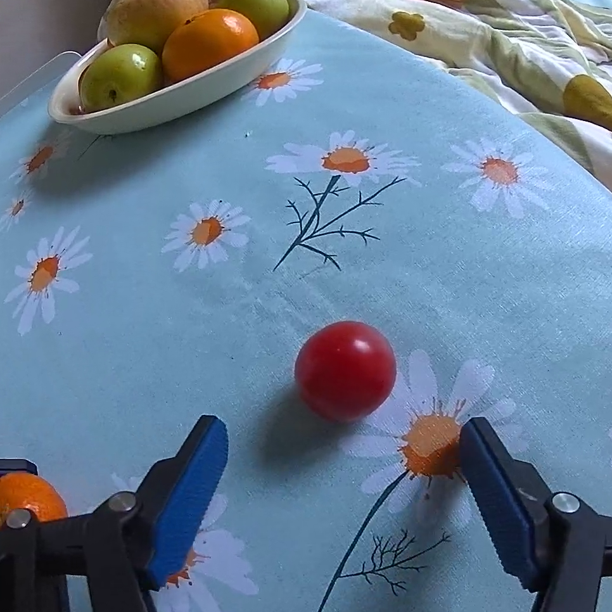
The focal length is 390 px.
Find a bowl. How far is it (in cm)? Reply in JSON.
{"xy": [189, 95], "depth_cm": 17.3}
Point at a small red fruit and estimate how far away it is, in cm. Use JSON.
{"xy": [344, 370], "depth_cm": 10.6}
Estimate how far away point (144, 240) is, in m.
0.165
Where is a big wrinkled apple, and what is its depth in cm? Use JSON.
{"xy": [147, 15], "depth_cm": 15.8}
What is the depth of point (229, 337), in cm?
14.1
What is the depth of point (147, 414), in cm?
13.1
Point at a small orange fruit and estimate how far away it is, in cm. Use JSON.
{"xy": [214, 35], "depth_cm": 16.0}
